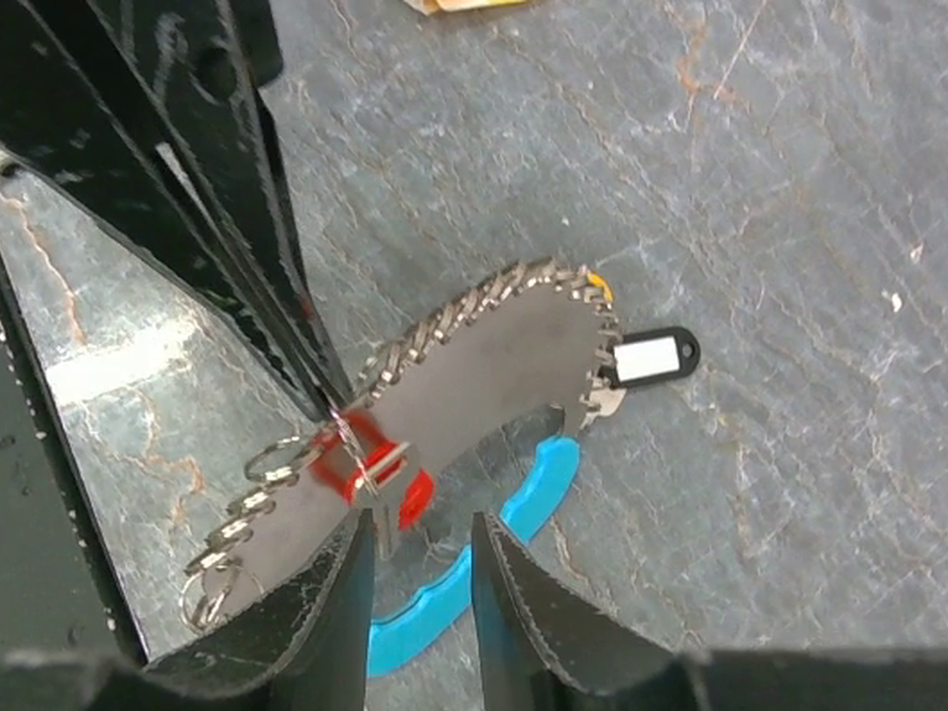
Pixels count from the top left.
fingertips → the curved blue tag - 12.5 cm
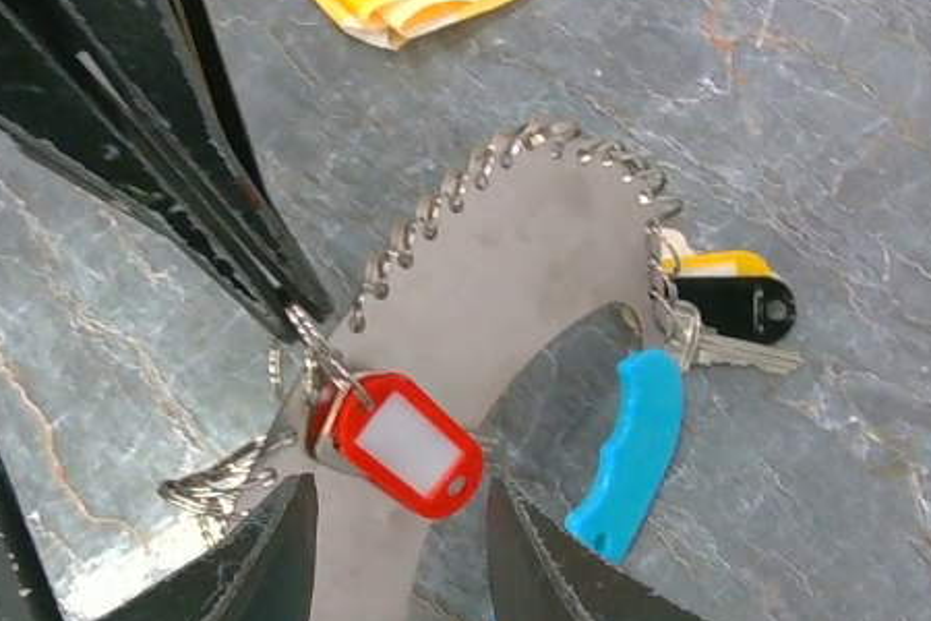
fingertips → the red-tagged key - 3.0 cm
